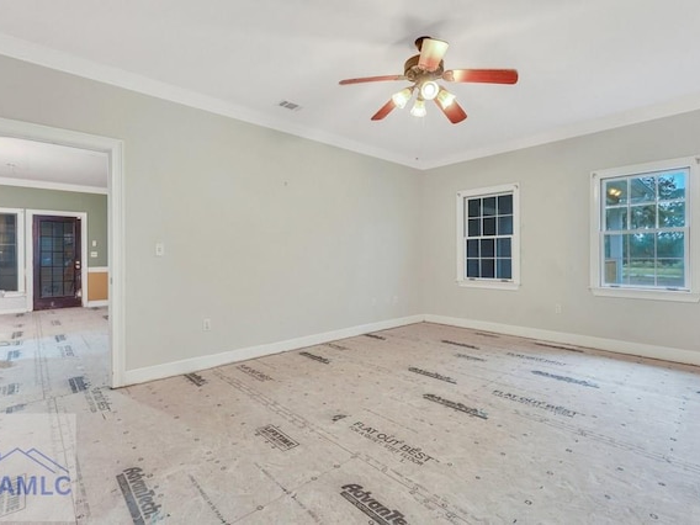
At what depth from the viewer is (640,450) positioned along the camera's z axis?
2159 millimetres

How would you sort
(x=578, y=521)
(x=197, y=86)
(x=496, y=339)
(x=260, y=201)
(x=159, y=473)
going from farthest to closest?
(x=496, y=339), (x=260, y=201), (x=197, y=86), (x=159, y=473), (x=578, y=521)

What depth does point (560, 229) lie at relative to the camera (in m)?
4.81

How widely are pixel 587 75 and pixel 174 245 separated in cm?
429

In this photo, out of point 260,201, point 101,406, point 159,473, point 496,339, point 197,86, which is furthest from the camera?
point 496,339

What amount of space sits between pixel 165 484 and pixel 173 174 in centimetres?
276

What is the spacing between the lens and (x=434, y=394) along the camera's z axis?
3.07m

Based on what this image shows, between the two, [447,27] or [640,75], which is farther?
[640,75]

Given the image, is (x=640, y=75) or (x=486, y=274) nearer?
(x=640, y=75)

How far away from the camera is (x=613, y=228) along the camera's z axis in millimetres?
4424

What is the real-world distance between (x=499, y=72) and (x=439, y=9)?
59cm

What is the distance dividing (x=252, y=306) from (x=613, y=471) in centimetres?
349

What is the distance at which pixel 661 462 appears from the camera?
2026 mm

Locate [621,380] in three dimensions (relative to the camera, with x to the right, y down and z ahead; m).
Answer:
(2.62, 1.13, 3.36)

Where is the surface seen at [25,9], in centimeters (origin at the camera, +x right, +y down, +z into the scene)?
(-221, -172, 248)

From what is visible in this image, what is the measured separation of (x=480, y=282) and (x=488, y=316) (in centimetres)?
54

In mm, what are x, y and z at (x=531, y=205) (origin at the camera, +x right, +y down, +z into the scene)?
(2628, -826, 5067)

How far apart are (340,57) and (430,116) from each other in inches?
65.0

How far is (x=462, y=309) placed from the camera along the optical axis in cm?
587

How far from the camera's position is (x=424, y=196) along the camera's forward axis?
6389mm

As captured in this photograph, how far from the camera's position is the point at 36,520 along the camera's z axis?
1.66m

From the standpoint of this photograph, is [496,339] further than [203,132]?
Yes

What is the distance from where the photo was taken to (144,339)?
3.43m
